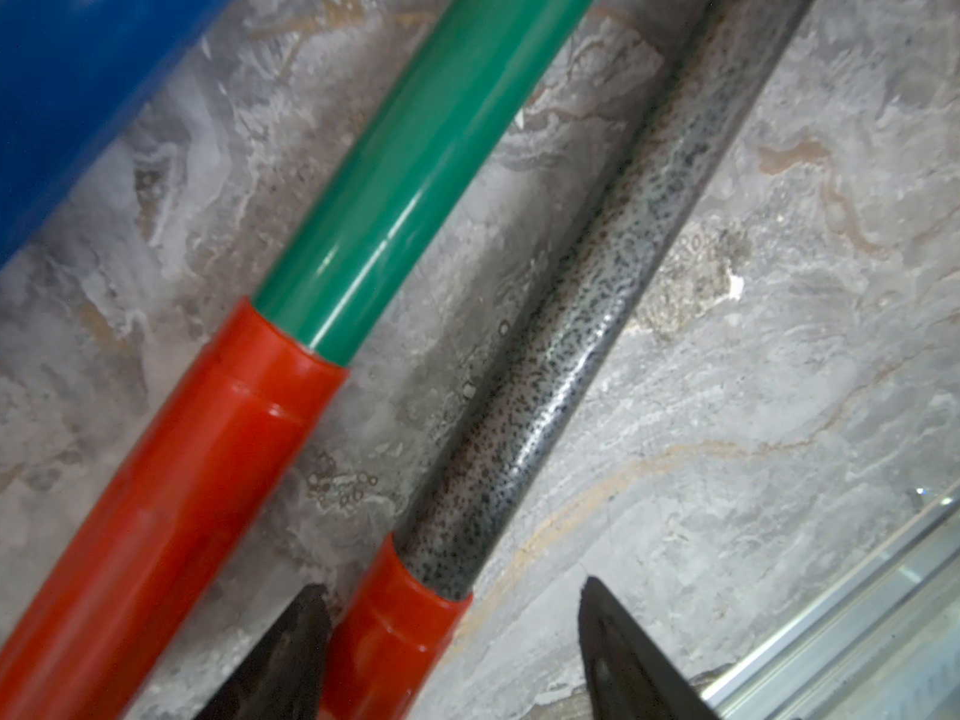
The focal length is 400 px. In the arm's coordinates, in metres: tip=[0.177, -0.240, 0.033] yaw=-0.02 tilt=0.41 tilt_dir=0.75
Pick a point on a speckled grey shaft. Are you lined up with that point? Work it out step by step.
Speckled grey shaft: at (572, 299)
Spot straight below the gripper: (452, 596)
Gap right in the picture ≈ 0.029 m
Gap up in the picture ≈ 0.065 m
Picture right, in the arm's axes = (cos(yaw), sin(yaw)) = (cos(-0.02), sin(-0.02)) = (1.000, -0.020)
Picture up, in the arm's axes = (-sin(yaw), cos(yaw)) = (0.020, 1.000)
Move = gap right × picture right + gap up × picture up = 0.029 × (1.000, -0.020) + 0.065 × (0.020, 1.000) = (0.030, 0.064) m
Goal = tip + move = (0.177, -0.240) + (0.030, 0.064) = (0.207, -0.176) m
Length of the move = √(0.030² + 0.064²) = 0.071 m
Lined up (within 0.02 m)? 0.071 ≥ 0.02, so no
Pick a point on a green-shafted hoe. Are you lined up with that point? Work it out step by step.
Green-shafted hoe: at (417, 168)
Spot straight below the gripper: (452, 596)
Gap right in the picture ≈ -0.007 m
Gap up in the picture ≈ 0.087 m
Picture right, in the arm's axes = (cos(yaw), sin(yaw)) = (cos(-0.02), sin(-0.02)) = (1.000, -0.020)
Picture up, in the arm's axes = (-sin(yaw), cos(yaw)) = (0.020, 1.000)
Move = gap right × picture right + gap up × picture up = -0.007 × (1.000, -0.020) + 0.087 × (0.020, 1.000) = (-0.005, 0.087) m
Goal = tip + move = (0.177, -0.240) + (-0.005, 0.087) = (0.172, -0.153) m
Length of the move = √((-0.005)² + 0.087²) = 0.087 m
Lined up (within 0.02 m)? 0.087 ≥ 0.02, so no
